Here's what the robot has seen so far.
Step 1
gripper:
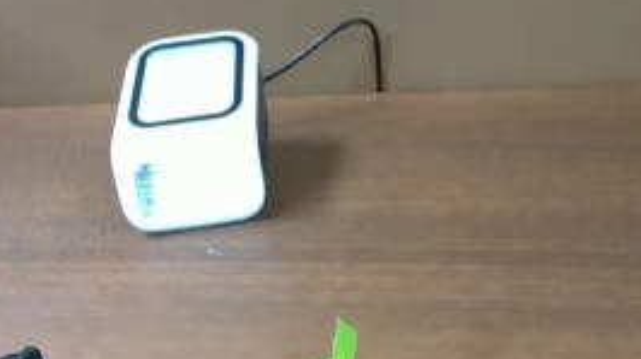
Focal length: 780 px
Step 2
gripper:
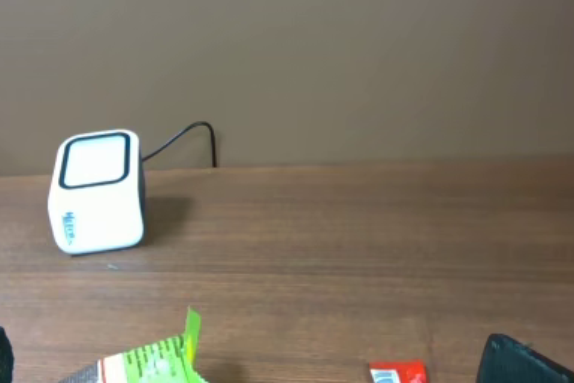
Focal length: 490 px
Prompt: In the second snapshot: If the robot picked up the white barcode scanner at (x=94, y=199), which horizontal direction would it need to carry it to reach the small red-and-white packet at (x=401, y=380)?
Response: Right.

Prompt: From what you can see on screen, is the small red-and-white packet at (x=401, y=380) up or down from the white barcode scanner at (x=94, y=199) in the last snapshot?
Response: Down.

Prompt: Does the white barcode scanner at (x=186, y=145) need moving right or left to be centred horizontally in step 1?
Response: Right.

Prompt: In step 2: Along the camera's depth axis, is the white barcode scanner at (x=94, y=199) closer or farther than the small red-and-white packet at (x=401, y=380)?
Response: Farther.

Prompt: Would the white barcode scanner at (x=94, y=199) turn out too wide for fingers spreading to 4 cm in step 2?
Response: Yes.

